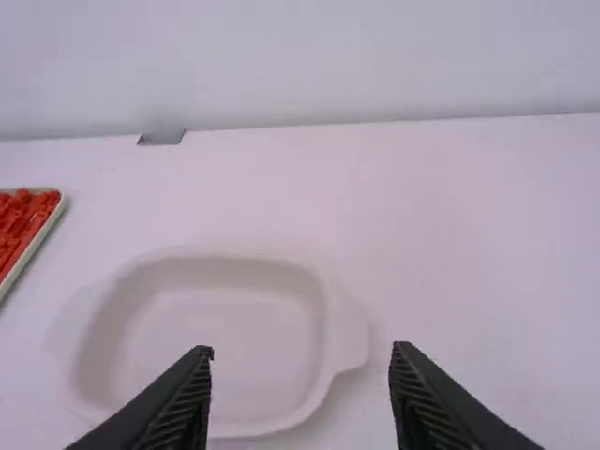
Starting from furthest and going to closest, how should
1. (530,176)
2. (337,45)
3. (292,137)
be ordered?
1. (292,137)
2. (337,45)
3. (530,176)

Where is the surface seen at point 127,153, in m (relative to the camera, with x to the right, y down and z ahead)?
(-0.242, -0.106, 0.511)

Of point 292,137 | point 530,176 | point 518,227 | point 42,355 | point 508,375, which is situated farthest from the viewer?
point 292,137

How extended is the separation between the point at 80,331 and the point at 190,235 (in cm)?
14.5

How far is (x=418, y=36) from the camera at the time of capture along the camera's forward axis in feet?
1.50

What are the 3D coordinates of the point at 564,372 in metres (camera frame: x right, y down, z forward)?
(0.194, 0.105, 0.267)

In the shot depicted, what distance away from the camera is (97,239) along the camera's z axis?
0.40m

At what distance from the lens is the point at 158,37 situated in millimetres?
467

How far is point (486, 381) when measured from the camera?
0.27 meters

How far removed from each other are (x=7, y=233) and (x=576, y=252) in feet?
1.88

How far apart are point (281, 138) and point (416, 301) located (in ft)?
0.98

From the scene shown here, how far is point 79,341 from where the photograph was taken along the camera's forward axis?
26.9cm

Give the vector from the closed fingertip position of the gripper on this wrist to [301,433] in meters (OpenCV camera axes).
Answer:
(-0.001, 0.105, 0.156)

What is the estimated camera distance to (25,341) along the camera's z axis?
31.6 cm

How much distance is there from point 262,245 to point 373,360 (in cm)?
15.8

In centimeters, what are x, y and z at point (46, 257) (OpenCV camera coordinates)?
(-26.8, 2.9, 38.2)

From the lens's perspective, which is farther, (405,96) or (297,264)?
(405,96)

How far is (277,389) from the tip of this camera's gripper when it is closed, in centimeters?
19.5

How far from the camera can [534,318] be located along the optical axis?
29.9 centimetres

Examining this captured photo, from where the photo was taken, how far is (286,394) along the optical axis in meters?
0.27

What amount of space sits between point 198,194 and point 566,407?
0.40 m

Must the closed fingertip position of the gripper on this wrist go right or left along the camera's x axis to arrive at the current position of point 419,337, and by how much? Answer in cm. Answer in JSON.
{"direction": "right", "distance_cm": 9.4}

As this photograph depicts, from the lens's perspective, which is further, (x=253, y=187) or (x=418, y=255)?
(x=253, y=187)

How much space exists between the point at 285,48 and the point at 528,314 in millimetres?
405

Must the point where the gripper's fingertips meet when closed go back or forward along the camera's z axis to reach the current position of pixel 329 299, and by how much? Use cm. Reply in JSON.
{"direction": "forward", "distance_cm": 18.4}

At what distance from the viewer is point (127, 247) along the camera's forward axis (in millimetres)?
386

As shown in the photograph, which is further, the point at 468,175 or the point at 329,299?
the point at 468,175
